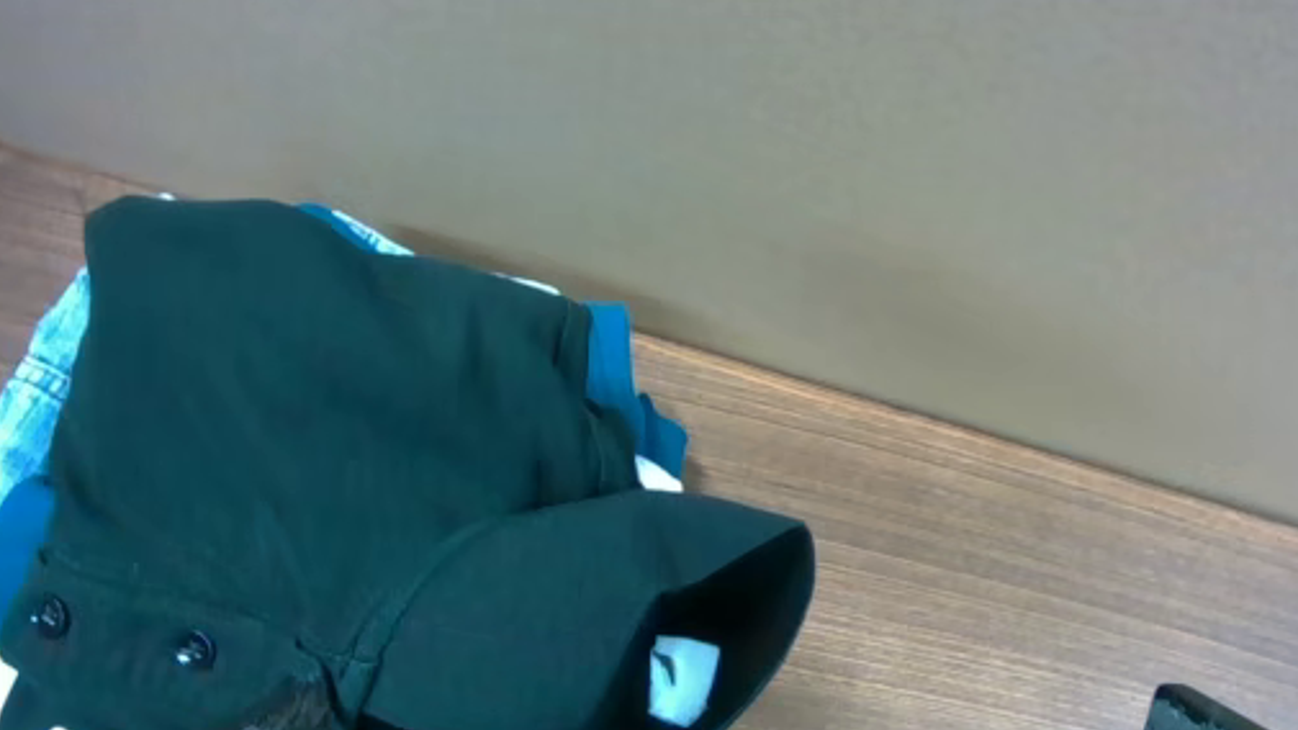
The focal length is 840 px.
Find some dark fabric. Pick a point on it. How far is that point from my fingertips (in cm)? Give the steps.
Where the fingertips would meet: at (736, 726), depth: about 9.5 cm
Dark fabric: at (350, 502), depth: about 22.8 cm
Forward = object depth - fingertip depth = 22.8 - 9.5 = 13.3 cm
Right of the fingertips: about -10.7 cm
Down from the fingertips: about -1.4 cm
Distance = sqrt(forward^2 + right^2 + down^2) = sqrt(13.3^2 + (-10.7)^2 + (-1.4)^2) = 17.1 cm
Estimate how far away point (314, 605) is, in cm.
21.9
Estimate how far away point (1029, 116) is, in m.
0.328
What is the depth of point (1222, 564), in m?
0.512
